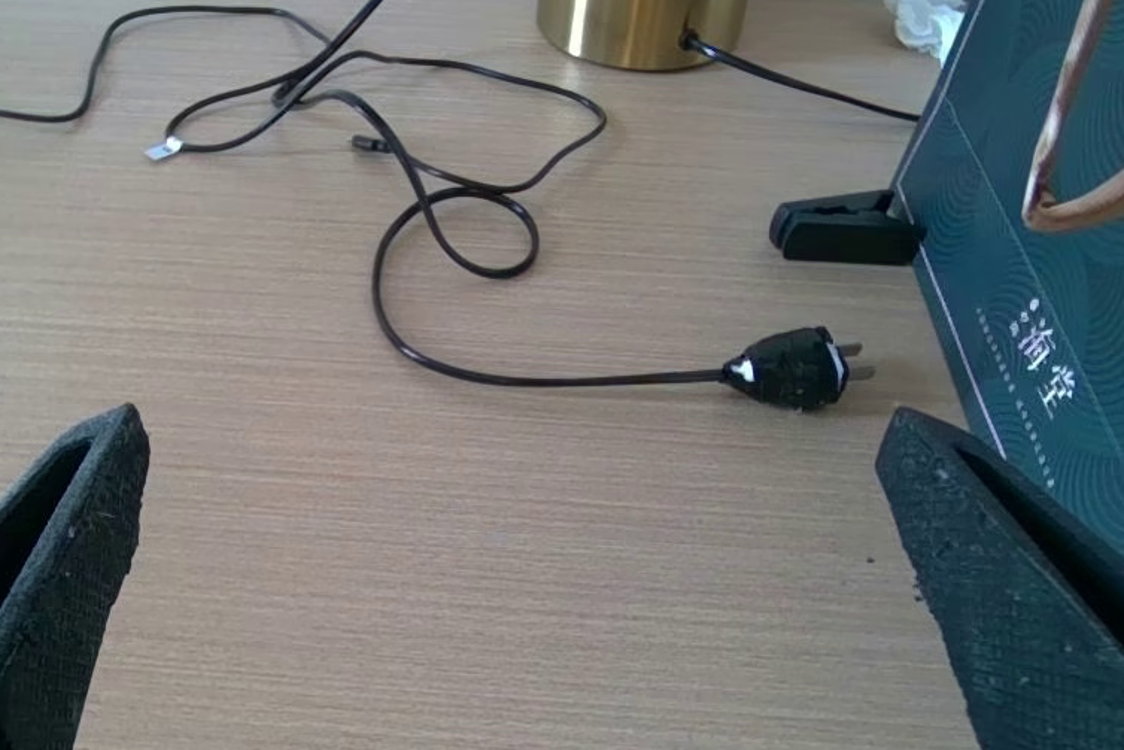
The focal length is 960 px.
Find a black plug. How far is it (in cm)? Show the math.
Location: (789, 372)
Opposite edges: (781, 333), (812, 409)
Size in pixels = √((812 - 781)² + (409 - 333)²) = 82 px
True size ≈ 2.9 cm
Distance from the camera = focal length · true size / size in pixels = 960 · 2.9 / 82 = 34.0 cm
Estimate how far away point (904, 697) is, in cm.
28.4
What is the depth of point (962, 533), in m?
0.102
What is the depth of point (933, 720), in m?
0.280
